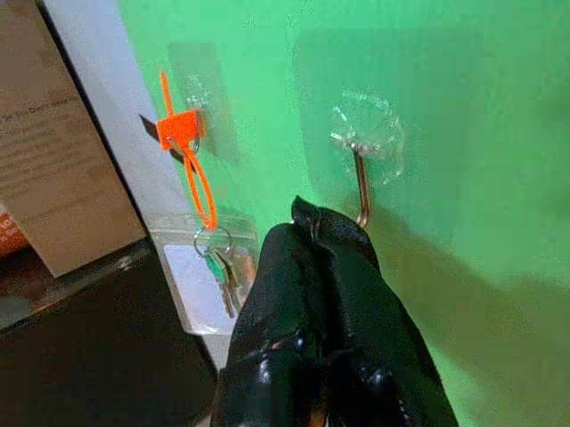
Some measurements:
Question: How much deeper does the spot at pixel x=12, y=51 sit in the image than the spot at pixel x=456, y=192 (cm)? Just the number.
Answer: 37.4

Question: How much deeper does the spot at pixel x=275, y=102 sit in the image than the spot at pixel x=418, y=68 (cm)? Just the number.
Answer: 4.7

Question: How much deeper does the spot at pixel x=92, y=108 sit in the image than the spot at pixel x=541, y=307 (cm)? Just the number.
Answer: 44.6

Question: What is the distance between the camera and the spot at pixel x=100, y=232 (cm)? Just the number.
Answer: 59.0

